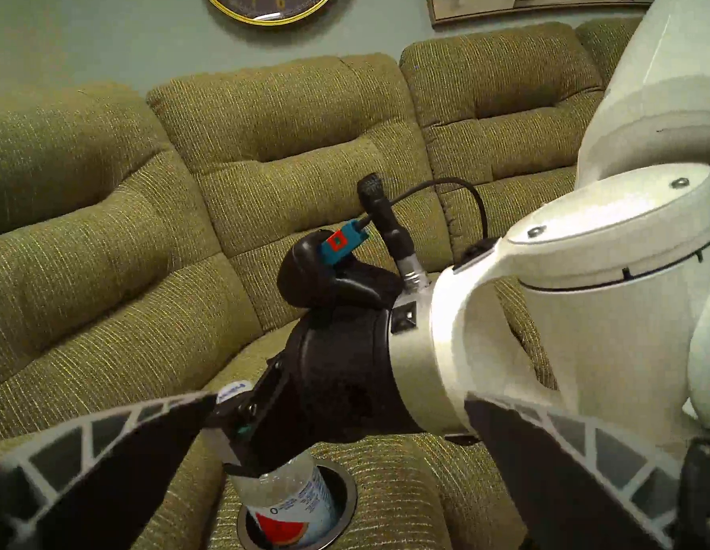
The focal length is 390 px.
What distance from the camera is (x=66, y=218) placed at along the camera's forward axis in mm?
624

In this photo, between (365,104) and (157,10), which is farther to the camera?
(157,10)

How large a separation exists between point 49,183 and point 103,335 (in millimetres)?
289

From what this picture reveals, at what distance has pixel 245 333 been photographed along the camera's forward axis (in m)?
0.86

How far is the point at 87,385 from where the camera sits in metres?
0.53

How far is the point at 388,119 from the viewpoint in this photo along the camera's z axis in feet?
3.58

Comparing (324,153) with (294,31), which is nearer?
(324,153)

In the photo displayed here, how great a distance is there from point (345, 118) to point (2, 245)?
2.749 ft

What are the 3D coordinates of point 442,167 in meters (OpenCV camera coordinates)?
(0.255, -0.312, 1.123)

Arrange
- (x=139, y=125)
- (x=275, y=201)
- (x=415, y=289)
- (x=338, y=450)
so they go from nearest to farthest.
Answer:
(x=415, y=289) → (x=338, y=450) → (x=139, y=125) → (x=275, y=201)

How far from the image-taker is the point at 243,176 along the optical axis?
3.048ft

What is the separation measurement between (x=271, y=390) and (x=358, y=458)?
7.65 inches

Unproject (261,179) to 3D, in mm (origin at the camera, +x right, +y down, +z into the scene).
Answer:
(-229, -238, 946)

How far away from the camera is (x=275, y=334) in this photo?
34.39 inches

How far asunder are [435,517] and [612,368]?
0.827 ft

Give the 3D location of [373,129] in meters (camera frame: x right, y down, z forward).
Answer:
(0.053, -0.408, 1.083)

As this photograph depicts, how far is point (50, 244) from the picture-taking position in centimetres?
56.1

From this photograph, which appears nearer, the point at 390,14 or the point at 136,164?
the point at 136,164

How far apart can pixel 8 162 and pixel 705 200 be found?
0.80 meters

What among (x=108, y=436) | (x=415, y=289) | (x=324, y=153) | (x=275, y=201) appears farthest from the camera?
(x=324, y=153)

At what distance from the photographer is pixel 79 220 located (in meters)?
0.63

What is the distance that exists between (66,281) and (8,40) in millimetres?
1180

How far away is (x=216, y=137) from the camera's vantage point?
907 millimetres
